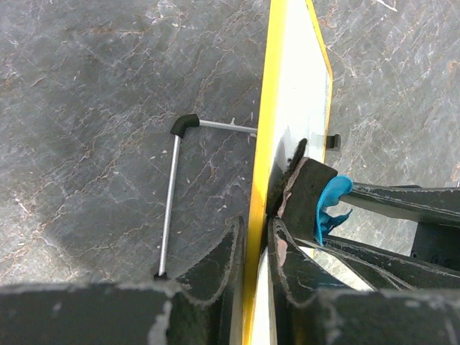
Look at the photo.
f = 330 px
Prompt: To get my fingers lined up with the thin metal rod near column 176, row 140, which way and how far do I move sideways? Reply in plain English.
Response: 2.6 inches to the left, approximately.

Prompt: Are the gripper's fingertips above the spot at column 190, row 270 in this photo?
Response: Yes.

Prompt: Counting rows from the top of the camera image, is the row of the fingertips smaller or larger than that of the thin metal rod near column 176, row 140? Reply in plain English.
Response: The row number is larger for the fingertips.

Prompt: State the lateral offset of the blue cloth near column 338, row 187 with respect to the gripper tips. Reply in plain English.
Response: Roughly 1.4 inches to the right.

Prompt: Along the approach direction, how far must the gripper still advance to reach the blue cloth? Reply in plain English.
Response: Approx. 0.3 inches.

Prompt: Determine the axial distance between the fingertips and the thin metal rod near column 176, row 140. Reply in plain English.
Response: The thin metal rod near column 176, row 140 is 4.7 inches ahead.

